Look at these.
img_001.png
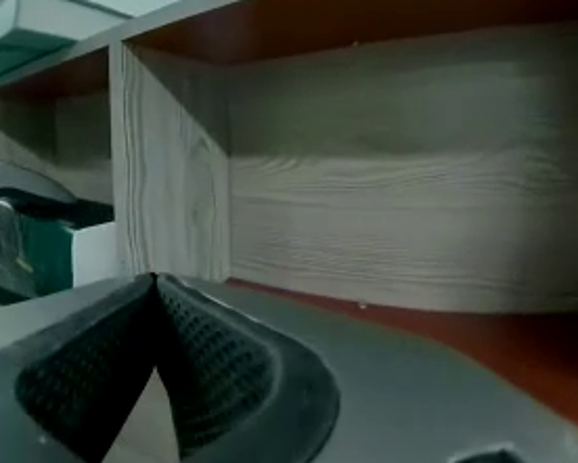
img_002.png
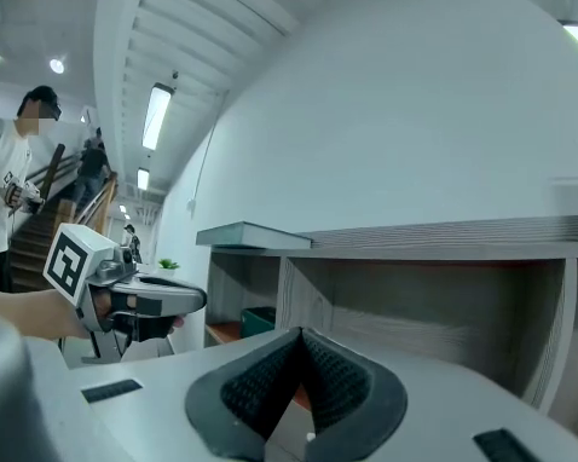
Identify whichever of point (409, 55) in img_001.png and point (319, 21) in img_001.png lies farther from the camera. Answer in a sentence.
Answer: Point (409, 55) in img_001.png is deeper.
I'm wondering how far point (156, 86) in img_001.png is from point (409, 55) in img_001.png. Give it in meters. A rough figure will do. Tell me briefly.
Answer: Somewhere around 0.19 m.
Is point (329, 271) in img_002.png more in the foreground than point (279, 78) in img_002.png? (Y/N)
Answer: Y
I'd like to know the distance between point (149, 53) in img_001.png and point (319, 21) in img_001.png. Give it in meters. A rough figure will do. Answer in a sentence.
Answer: I get 0.11 m.
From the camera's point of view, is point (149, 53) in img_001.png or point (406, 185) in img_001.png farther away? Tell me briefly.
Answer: Probably point (406, 185) in img_001.png.
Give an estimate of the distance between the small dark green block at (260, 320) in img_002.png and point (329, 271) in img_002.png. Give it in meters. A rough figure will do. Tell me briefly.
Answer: Around 0.17 m, point to point.
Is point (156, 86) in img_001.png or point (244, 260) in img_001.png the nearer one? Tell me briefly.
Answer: Should be point (156, 86) in img_001.png.
